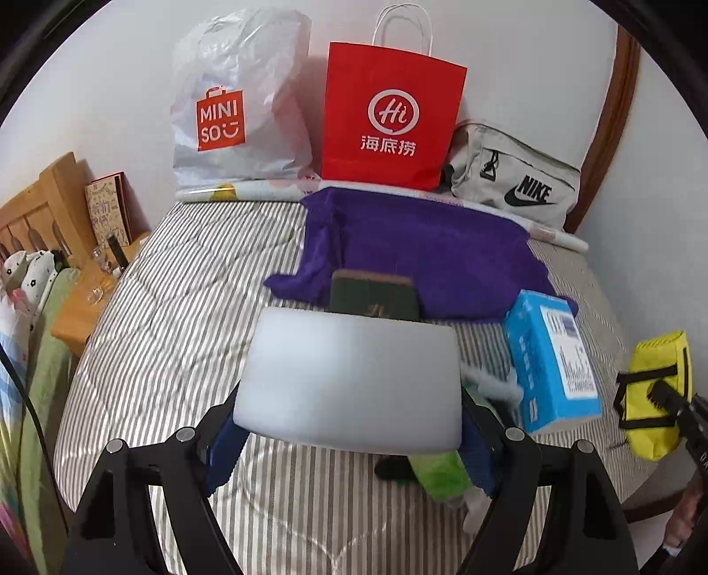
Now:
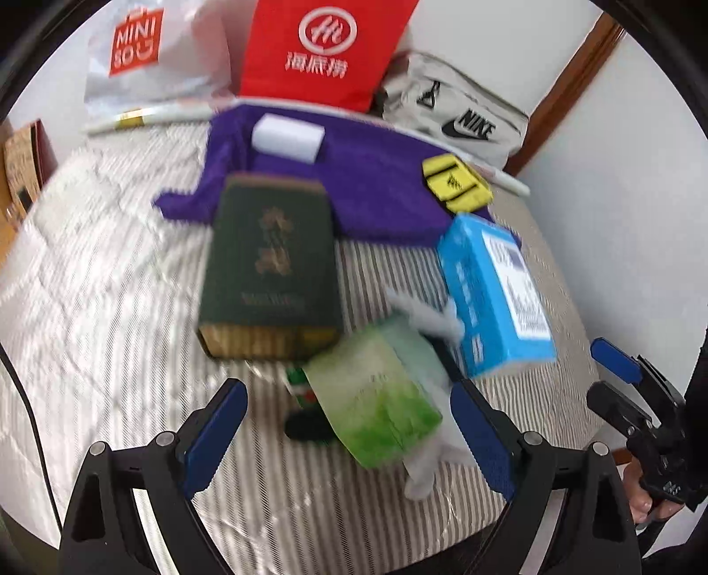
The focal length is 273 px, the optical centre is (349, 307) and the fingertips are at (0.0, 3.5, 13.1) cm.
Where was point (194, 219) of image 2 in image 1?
[302, 300]
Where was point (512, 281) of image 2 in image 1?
[565, 349]
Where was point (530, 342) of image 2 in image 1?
[578, 401]
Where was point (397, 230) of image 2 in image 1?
[471, 309]
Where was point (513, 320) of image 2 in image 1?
[563, 383]
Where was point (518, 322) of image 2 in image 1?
[567, 385]
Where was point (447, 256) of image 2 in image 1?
[512, 330]
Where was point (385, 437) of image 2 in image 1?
[453, 477]
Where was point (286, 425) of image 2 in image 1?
[376, 467]
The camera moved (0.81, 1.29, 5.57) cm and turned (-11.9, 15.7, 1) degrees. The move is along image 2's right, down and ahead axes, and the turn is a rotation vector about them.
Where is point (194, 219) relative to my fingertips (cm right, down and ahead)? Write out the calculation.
Match in image 1: (302, 300)
Lens distortion: too large to triangulate
Depth by eye: about 19.6 cm
Right of the camera: about -13.3 cm
Down from the camera: about -7.5 cm
From the fingertips = (right, down, depth) - fingertips = (-13.3, -7.5, 19.6) - (0.0, 3.5, 13.1) = (-13.3, -11.0, 6.5) cm
Between the fingers? no
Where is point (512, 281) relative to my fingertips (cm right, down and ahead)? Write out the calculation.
Match in image 1: (565, 349)
Lens distortion: too large to triangulate
Depth by eye: about 22.4 cm
Right of the camera: about 15.4 cm
Down from the camera: about -2.4 cm
From the fingertips = (right, down, depth) - fingertips = (15.4, -2.4, 22.4) - (0.0, 3.5, 13.1) = (15.4, -5.9, 9.3) cm
Between the fingers? no
